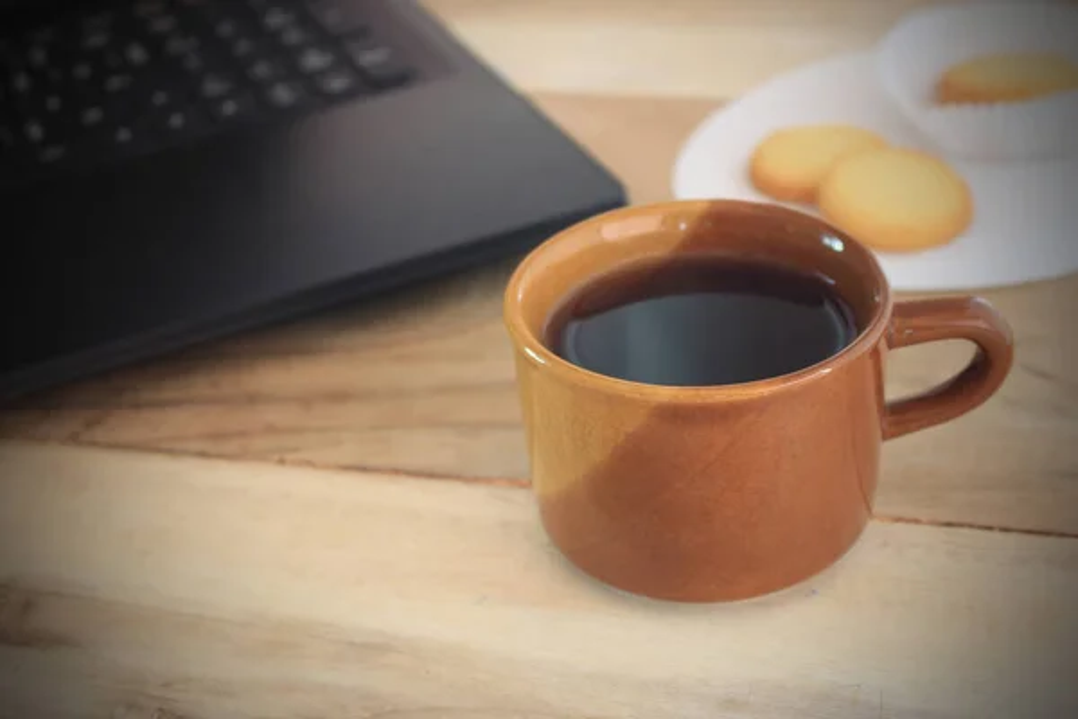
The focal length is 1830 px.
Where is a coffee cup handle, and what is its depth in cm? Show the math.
Position in the image: (967, 380)
Endpoints: (908, 434), (980, 299)
Size in the image = sqrt((980 - 908)^2 + (434 - 299)^2) = 153 px
True size: about 3.5 cm
Depth = focal length * true size / size in the image = 1830 * 3.5 / 153 = 41.9 cm
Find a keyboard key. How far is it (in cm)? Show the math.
Position in the image: (378, 63)
Endpoints: (347, 42), (405, 81)
Size in the image = sqrt((405 - 347)^2 + (81 - 42)^2) = 70 px
True size: about 2.3 cm
Depth = focal length * true size / size in the image = 1830 * 2.3 / 70 = 60.1 cm
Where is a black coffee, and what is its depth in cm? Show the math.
Position in the image: (701, 324)
Endpoints: (547, 331), (852, 317)
Size in the image = sqrt((852 - 547)^2 + (331 - 317)^2) = 305 px
True size: about 7.5 cm
Depth = focal length * true size / size in the image = 1830 * 7.5 / 305 = 45.0 cm
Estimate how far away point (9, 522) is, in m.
0.47
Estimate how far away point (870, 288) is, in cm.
42.2
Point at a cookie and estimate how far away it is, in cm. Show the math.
Position in the image: (897, 200)
Endpoints: (820, 191), (972, 209)
Size in the image = sqrt((972 - 820)^2 + (209 - 191)^2) = 153 px
True size: about 4.5 cm
Depth = focal length * true size / size in the image = 1830 * 4.5 / 153 = 53.8 cm
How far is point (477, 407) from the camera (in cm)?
49.5
